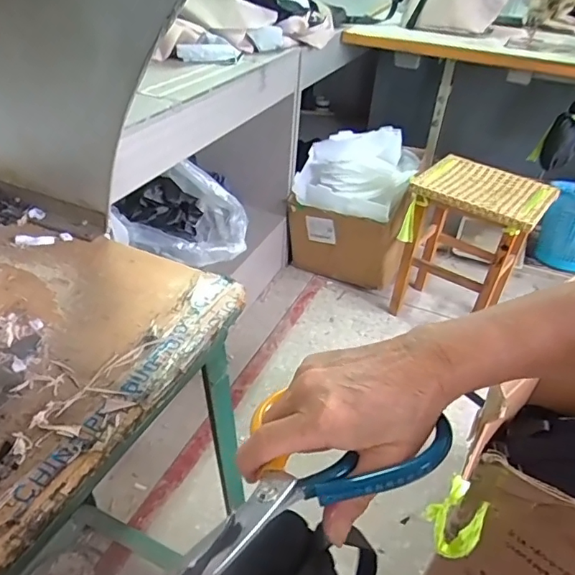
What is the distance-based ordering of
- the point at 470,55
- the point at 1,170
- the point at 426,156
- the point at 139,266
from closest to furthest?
the point at 139,266 → the point at 1,170 → the point at 470,55 → the point at 426,156

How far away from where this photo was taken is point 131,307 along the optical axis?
0.466 metres

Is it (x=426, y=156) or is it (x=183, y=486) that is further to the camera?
(x=426, y=156)

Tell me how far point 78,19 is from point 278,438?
0.387m

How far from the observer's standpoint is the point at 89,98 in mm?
480

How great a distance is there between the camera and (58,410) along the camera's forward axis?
0.365m

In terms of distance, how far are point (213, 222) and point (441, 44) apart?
93.8 centimetres

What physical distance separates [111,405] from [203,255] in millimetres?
866

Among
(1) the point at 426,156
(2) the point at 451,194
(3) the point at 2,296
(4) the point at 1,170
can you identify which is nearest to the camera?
(3) the point at 2,296

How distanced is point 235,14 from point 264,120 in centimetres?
36.7

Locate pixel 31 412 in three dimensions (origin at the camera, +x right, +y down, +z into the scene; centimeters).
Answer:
(-18.4, 9.0, 36.3)

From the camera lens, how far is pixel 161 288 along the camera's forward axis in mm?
494

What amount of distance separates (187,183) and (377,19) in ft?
3.448

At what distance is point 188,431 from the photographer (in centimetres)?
132.6

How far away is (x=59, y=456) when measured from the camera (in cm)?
33.6

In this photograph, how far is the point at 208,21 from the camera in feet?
4.278

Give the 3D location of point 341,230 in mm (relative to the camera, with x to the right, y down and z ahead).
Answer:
(182, -194, 1724)

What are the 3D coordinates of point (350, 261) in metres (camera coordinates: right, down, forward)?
(0.223, -0.091, 1.799)

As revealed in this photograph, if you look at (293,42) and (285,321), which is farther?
(285,321)

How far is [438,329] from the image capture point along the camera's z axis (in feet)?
1.032

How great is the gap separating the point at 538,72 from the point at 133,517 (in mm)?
1666

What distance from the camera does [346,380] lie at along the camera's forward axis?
0.940 feet
